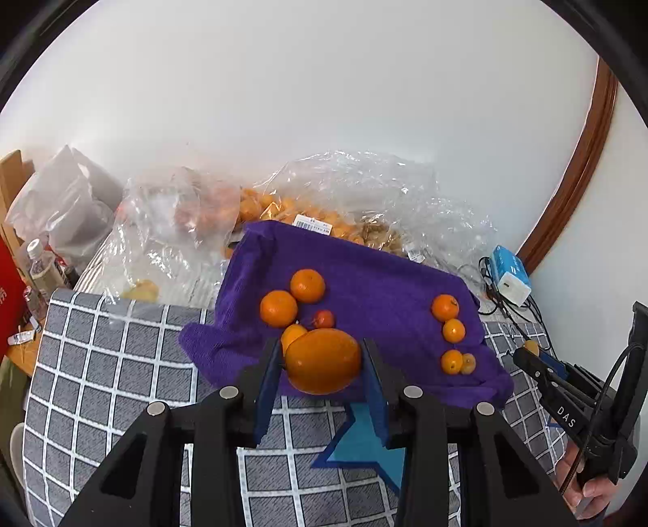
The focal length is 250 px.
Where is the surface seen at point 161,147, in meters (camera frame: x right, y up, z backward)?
(-0.289, 0.244, -0.339)

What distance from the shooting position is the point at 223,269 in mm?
270

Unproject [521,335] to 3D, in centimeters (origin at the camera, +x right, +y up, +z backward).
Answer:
(40.7, -10.9, -37.5)

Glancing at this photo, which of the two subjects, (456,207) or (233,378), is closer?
(233,378)

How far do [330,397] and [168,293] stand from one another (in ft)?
0.679

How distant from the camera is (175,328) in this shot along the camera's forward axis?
221 mm

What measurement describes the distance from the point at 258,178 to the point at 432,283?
1.128ft

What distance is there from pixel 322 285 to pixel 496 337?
12.53 inches

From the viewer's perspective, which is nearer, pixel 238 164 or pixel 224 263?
pixel 224 263

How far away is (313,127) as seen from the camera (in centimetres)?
35.5

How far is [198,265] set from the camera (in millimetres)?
271

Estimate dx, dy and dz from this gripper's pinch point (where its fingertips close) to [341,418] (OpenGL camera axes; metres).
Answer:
(0.020, -0.095, -0.081)

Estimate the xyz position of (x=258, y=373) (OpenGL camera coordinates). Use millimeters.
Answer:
(-23, -35, -89)

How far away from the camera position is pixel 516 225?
506 millimetres

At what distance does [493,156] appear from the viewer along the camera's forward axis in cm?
38.3

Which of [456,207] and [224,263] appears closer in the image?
[224,263]

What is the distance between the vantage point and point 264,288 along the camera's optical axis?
0.943ft

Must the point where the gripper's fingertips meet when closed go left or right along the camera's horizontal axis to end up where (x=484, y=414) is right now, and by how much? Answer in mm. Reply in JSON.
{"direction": "right", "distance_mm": 54}

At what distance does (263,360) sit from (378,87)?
1.381 ft

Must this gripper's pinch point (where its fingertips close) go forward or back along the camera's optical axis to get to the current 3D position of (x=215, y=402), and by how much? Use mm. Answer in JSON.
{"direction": "back", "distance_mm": 61}

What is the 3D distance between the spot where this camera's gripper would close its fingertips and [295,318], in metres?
0.130

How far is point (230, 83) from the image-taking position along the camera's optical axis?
285 mm

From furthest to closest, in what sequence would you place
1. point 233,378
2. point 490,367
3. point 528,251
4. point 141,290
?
point 528,251 > point 490,367 > point 141,290 > point 233,378

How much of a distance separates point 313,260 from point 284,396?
0.189m

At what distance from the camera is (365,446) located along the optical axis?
19.6cm

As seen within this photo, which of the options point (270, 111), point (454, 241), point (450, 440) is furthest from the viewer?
point (454, 241)

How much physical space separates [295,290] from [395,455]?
0.209 meters
